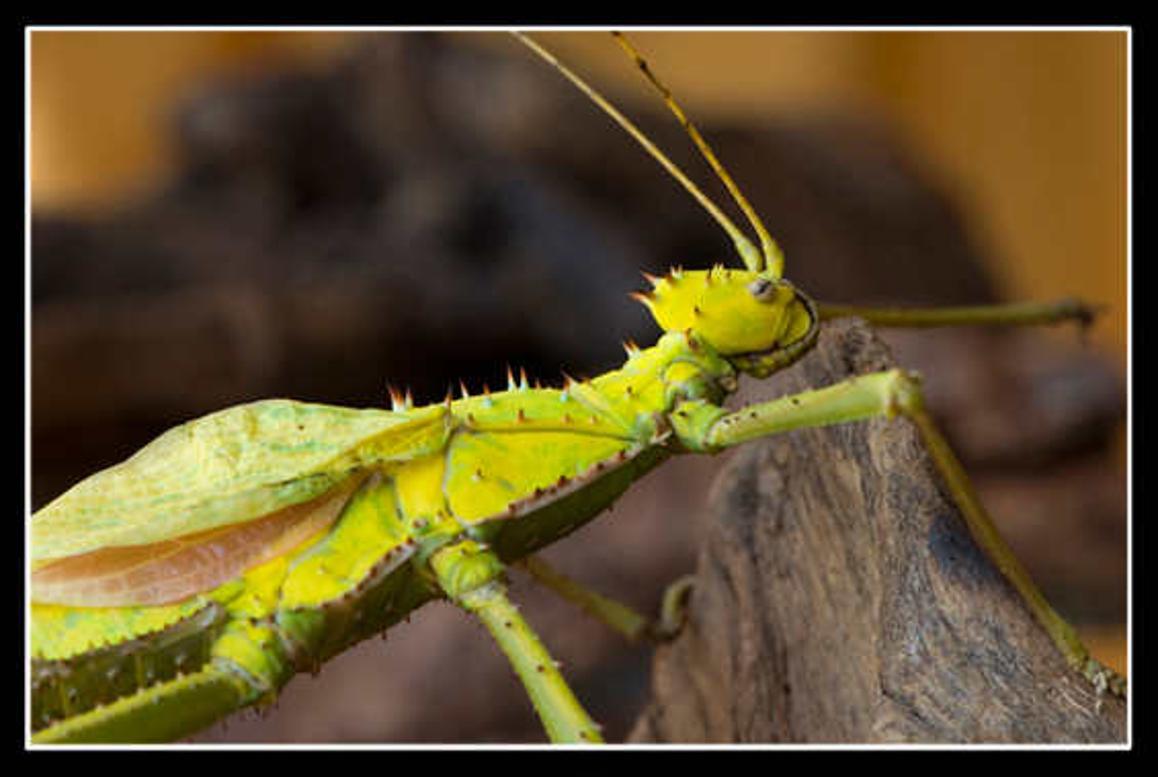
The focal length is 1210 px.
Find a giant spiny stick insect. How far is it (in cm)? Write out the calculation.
Location: (419, 505)
Edges: (33, 636), (1083, 308)
Size in the image = √((1083 - 33)² + (636 - 308)²) = 1100 px
Real size ≈ 10.5 cm
Depth = focal length × real size / size in the image = 1210 × 10.5 / 1100 = 11.6 cm
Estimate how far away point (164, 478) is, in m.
0.118
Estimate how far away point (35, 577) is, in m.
0.113
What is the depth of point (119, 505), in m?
0.116
